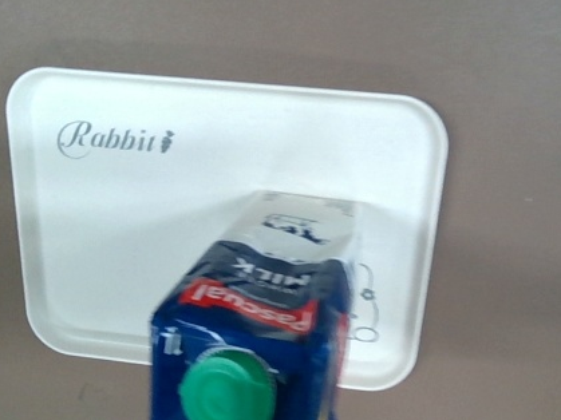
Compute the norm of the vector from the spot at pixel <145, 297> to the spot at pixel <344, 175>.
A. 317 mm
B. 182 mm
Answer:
B
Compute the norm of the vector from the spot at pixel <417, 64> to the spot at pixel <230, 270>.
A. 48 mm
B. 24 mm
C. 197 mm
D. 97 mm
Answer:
C
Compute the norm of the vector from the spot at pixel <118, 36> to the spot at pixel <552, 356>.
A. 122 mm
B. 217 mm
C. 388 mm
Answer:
C
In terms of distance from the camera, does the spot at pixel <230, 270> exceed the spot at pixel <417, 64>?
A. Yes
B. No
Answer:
B
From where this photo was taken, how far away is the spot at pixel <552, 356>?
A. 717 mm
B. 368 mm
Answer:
B
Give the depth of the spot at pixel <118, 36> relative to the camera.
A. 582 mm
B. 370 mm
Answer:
B
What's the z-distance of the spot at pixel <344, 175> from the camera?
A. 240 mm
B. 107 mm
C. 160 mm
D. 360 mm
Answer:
D
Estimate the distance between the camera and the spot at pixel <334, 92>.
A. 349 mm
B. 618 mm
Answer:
A
